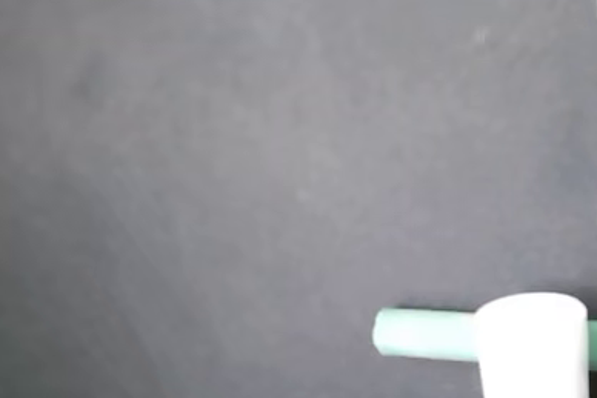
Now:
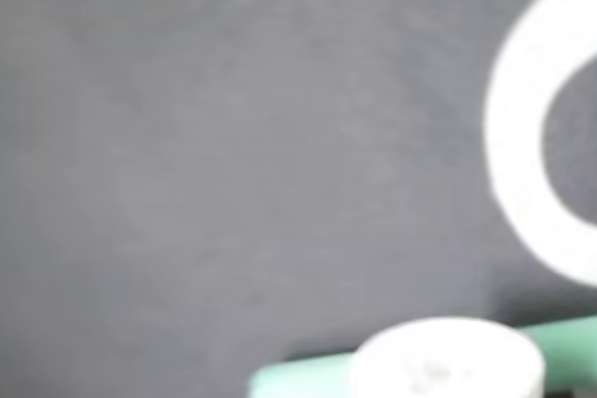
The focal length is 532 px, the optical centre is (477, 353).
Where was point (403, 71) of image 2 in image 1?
[564, 121]
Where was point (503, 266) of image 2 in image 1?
[590, 272]
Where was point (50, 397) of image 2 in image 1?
[177, 294]
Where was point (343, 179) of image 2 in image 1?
[493, 182]
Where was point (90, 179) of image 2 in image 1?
[292, 133]
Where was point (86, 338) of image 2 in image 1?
[234, 253]
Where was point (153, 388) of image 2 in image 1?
[275, 305]
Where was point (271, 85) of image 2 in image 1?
[464, 105]
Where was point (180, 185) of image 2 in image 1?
[365, 156]
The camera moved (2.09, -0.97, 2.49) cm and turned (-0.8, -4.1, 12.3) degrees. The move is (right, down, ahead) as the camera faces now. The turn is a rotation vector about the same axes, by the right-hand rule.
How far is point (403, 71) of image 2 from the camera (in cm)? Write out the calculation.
In image 1: (564, 121)
Lens distortion: small
Corrected for the turn = (564, 121) rotated by (0.8, 4.1, -12.3) degrees = (551, 92)
Shift in x = 551 - 403 = 148 px
Pixels from centre = 551 - 477 = 74 px
Depth = (focal length * move right - pixels from centre * move ahead) / shift = (532 * 2.09 - 74 * 2.49) / 148 = (1111.88 - 184.26) / 148 = 927.62 / 148 = 6.3 cm
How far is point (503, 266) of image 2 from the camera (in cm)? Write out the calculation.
In image 1: (590, 272)
Lens distortion: small
Corrected for the turn = (590, 272) rotated by (0.8, 4.1, -12.3) degrees = (609, 236)
Shift in x = 609 - 503 = 106 px
Pixels from centre = 609 - 477 = 132 px
Depth = (focal length * move right - pixels from centre * move ahead) / shift = (532 * 2.09 - 132 * 2.49) / 106 = (1111.88 - 328.68) / 106 = 783.2 / 106 = 7.4 cm
